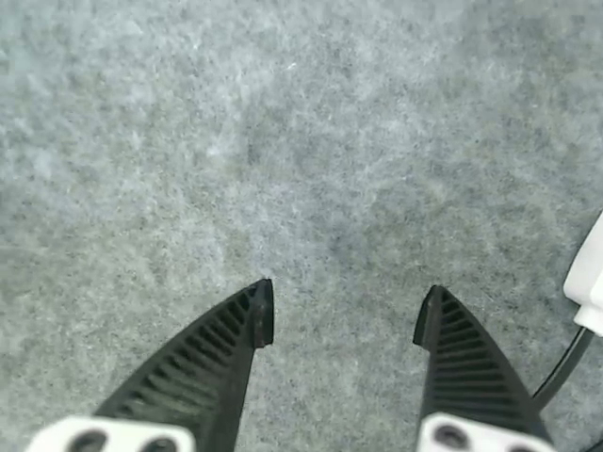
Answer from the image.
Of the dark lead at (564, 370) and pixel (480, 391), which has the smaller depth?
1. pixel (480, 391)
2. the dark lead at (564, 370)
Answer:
1.
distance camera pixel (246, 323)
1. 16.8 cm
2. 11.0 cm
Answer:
2.
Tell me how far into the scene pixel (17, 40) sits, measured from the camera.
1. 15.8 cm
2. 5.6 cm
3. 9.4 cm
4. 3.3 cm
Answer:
1.
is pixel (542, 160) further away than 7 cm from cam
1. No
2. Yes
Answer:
2.
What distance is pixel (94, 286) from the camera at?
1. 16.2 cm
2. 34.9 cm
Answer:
1.
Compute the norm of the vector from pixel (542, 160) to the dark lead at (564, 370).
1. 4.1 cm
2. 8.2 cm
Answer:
2.
